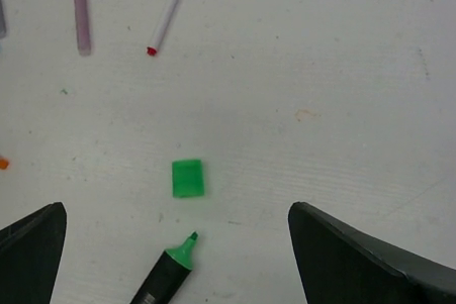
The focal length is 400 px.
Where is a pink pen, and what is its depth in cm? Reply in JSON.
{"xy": [81, 0], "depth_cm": 40.0}
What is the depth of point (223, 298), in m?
0.32
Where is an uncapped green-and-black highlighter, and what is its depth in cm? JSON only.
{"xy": [157, 287], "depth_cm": 31.9}
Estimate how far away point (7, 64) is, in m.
0.41
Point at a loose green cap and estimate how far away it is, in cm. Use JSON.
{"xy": [187, 178], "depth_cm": 33.9}
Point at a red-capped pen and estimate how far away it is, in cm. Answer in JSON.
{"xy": [172, 0], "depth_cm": 37.7}
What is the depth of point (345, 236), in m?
0.10
